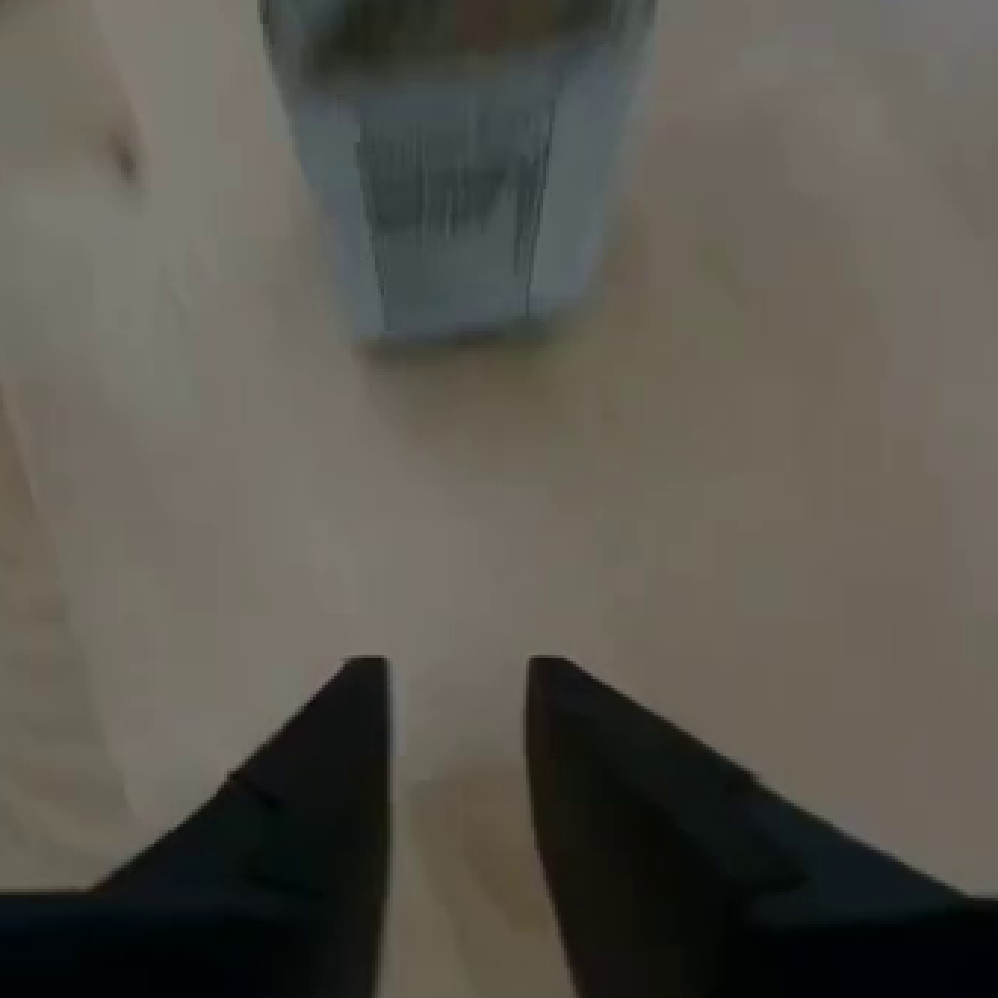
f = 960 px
tcp to the bagel-seasoning jar near (456, 149) along the approach axis, how far
=> around 3.2 cm
How much up or down, in tool terms, separates the jaws' aim from the bagel-seasoning jar near (456, 149)?
=> 5.9 cm up
